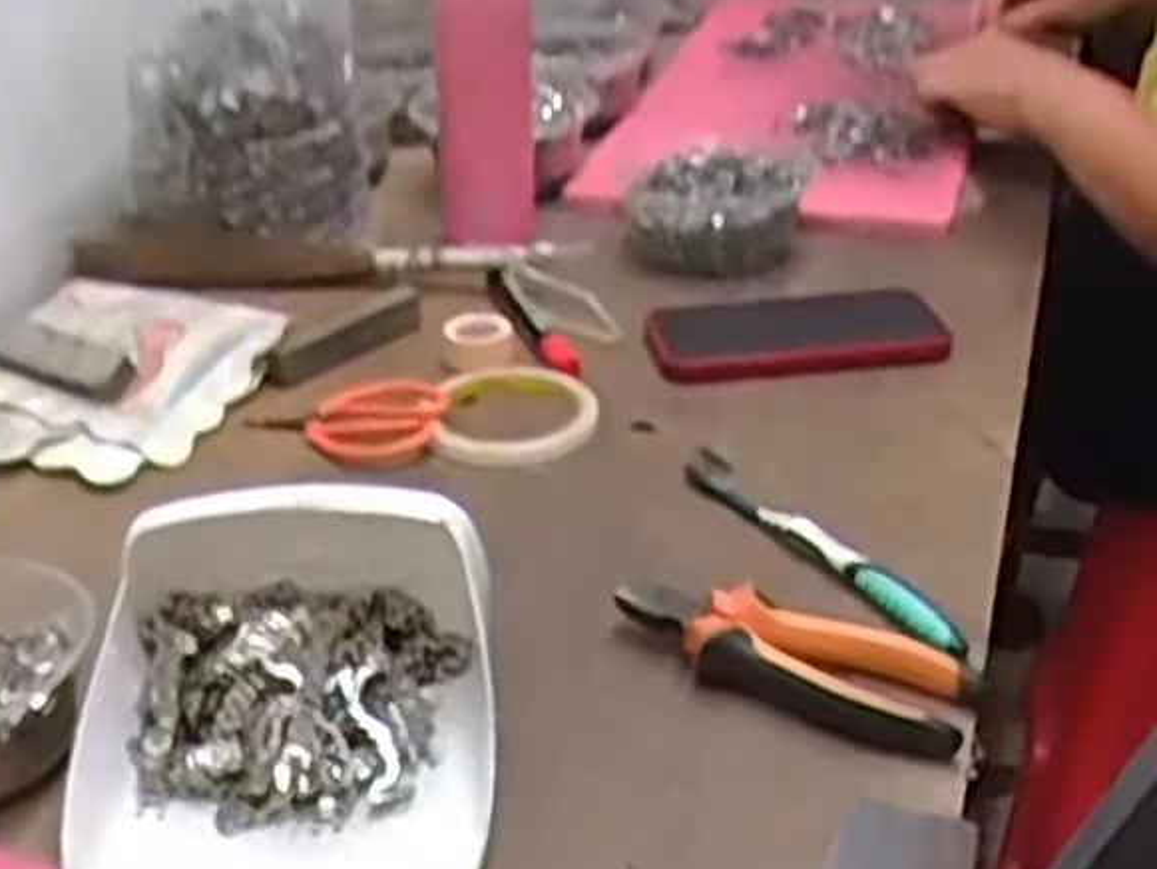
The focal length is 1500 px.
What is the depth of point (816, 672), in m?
0.602
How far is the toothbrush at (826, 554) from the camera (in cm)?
69.2
